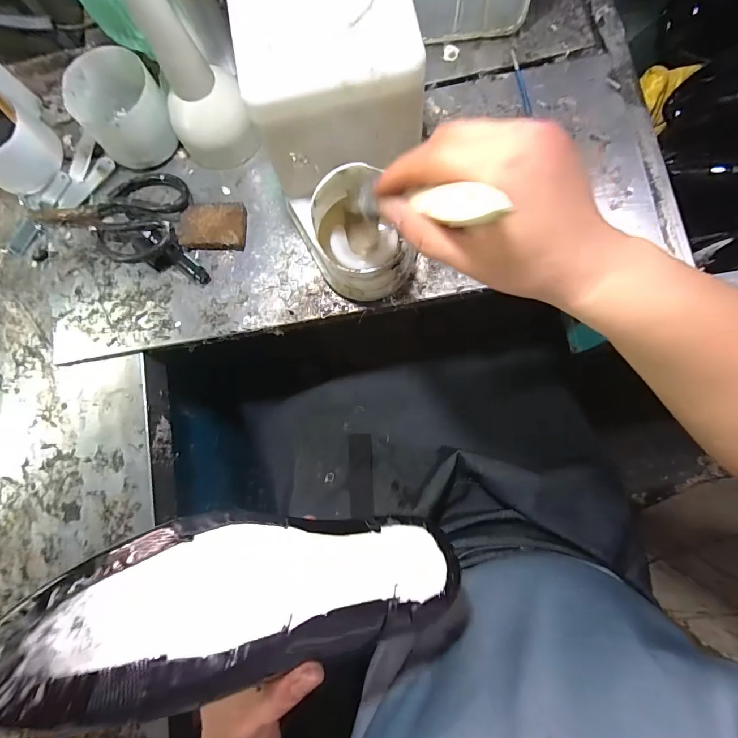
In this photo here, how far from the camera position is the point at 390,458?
0.523m

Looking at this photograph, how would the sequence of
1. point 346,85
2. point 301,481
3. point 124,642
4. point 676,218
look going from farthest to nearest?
point 301,481 → point 676,218 → point 346,85 → point 124,642

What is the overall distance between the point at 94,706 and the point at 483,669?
24.0cm

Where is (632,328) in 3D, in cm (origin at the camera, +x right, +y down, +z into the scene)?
(14.3, -2.2, 20.4)

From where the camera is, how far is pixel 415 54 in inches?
10.01

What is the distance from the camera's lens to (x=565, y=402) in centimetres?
48.6

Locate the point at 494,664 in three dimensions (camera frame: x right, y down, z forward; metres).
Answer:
(0.091, 0.213, 0.270)

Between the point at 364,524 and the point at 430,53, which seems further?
the point at 430,53

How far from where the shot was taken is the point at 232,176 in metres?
0.418

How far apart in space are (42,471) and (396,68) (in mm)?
505

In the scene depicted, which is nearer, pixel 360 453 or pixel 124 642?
pixel 124 642

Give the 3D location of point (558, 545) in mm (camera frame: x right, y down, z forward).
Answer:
(215, 200, 423)

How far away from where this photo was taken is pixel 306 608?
0.215 m

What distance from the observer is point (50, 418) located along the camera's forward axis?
407 millimetres

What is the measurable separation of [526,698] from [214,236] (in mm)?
467

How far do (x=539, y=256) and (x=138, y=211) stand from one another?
0.429 meters

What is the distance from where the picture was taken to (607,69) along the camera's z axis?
0.410 meters

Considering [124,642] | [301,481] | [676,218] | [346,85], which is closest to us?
[124,642]

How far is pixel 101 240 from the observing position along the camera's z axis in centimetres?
39.3

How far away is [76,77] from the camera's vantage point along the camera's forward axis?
1.247 feet

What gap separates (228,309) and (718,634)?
834 millimetres

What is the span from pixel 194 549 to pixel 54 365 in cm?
33.9
